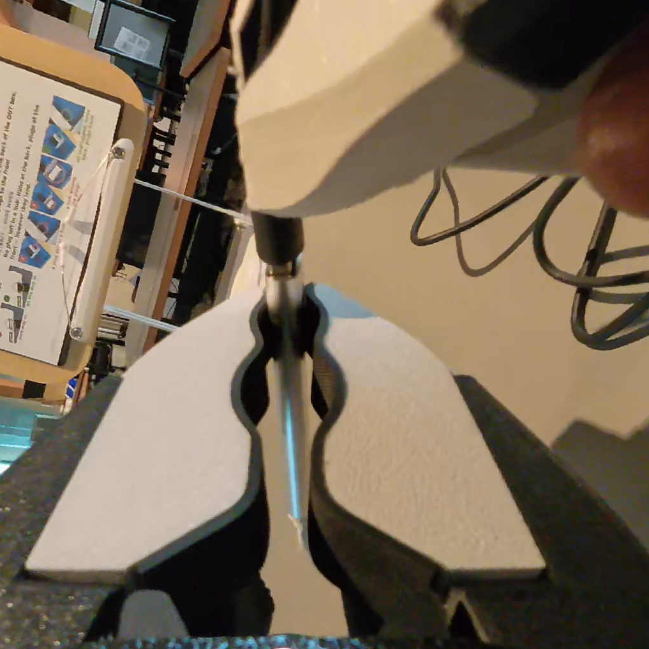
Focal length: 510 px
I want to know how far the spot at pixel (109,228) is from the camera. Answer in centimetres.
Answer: 50.9
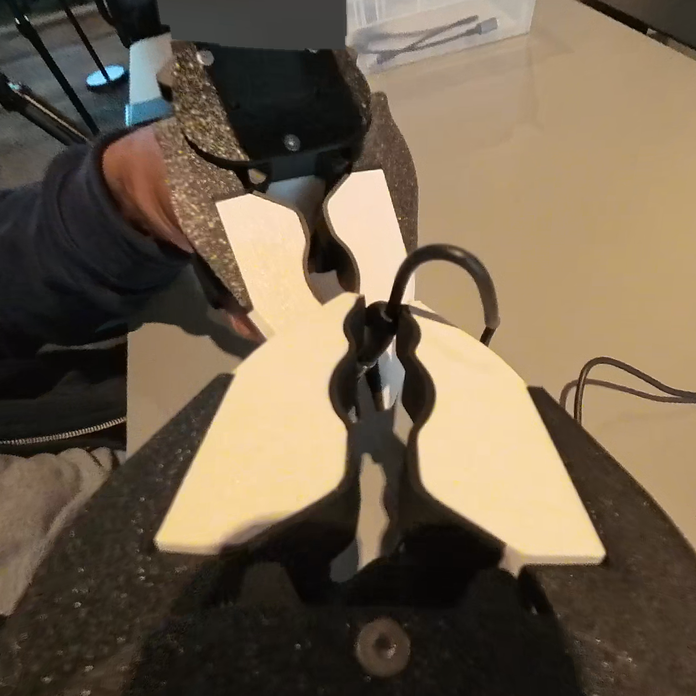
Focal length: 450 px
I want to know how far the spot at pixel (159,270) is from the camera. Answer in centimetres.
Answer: 29.8
